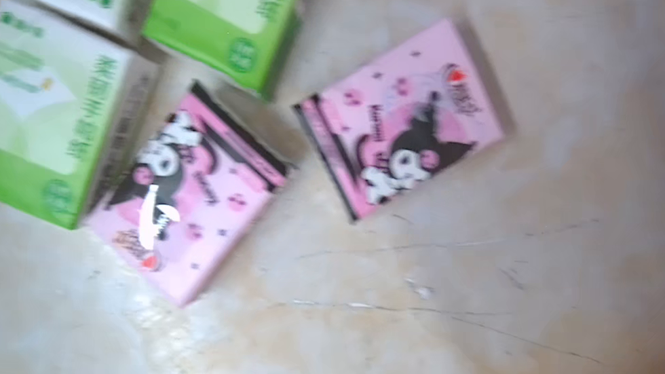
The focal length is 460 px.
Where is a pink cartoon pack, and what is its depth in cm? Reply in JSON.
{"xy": [391, 125], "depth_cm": 19.2}
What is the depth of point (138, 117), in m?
0.203
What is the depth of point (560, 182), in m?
0.224
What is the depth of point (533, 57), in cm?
21.8
